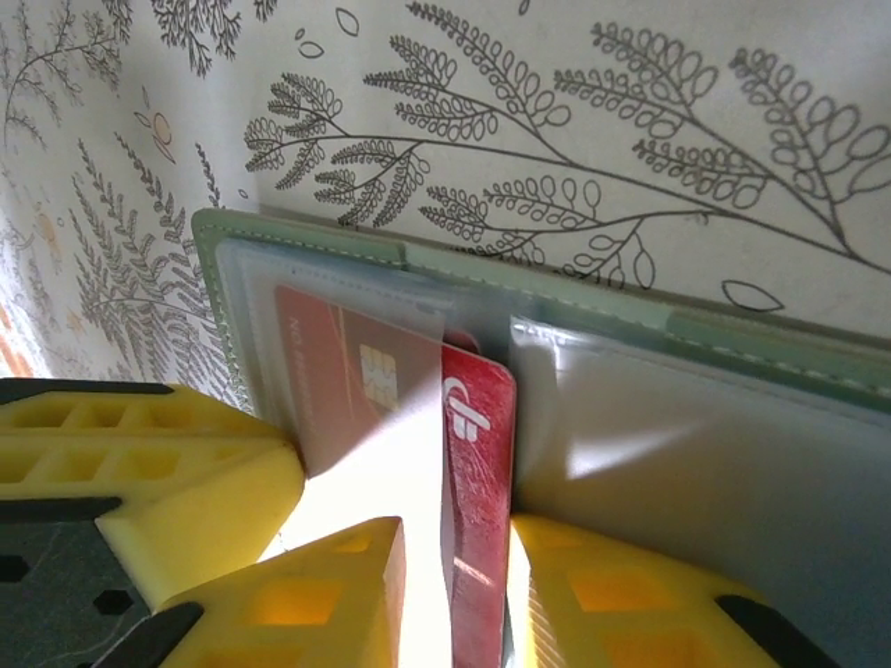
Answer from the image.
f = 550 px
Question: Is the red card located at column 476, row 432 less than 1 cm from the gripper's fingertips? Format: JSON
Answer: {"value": false}

